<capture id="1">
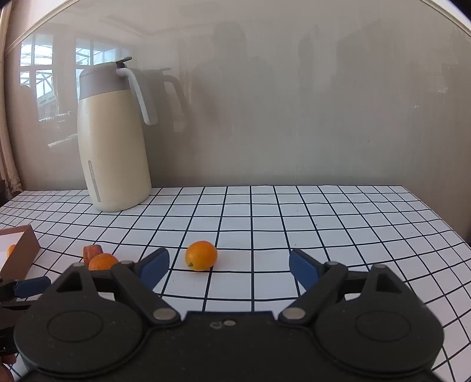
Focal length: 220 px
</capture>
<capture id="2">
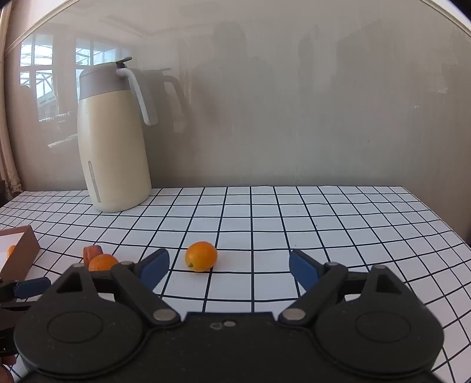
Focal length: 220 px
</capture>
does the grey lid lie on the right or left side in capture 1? Left.
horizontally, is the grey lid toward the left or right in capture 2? Left.
